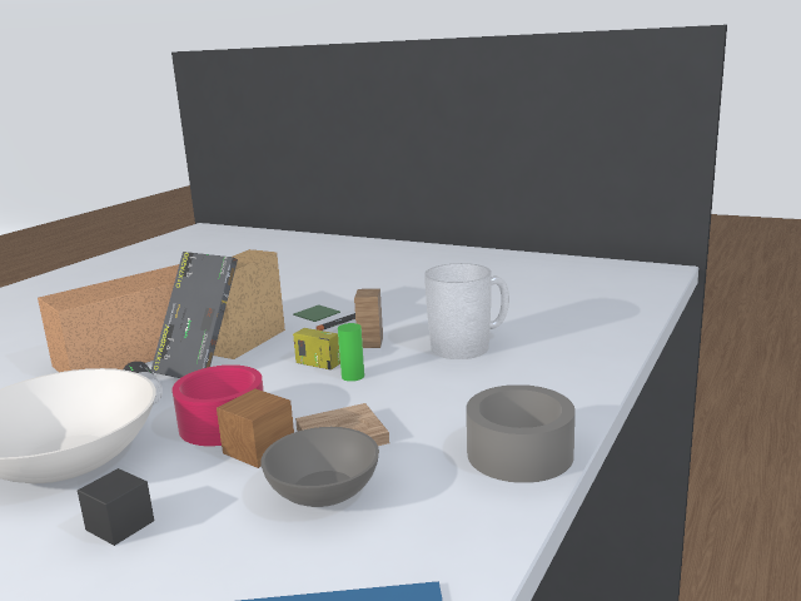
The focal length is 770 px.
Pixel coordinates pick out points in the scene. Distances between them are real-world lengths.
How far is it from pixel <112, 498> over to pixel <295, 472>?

Around 0.16 meters.

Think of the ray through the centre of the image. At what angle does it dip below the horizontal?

Around 19°.

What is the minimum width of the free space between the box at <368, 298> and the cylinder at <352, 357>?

Around 0.07 meters.

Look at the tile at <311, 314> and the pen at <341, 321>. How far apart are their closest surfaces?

Around 0.03 meters.

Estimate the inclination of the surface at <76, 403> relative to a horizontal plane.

Around 49°.

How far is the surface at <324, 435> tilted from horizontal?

Around 72°.

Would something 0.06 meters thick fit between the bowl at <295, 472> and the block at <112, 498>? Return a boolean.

True

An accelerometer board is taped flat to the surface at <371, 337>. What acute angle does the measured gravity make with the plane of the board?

Around 0°.

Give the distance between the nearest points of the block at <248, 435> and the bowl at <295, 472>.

Around 0.03 meters.

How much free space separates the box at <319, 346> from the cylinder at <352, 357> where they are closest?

Around 0.02 meters.

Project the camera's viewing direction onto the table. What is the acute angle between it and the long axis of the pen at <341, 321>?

Around 48°.

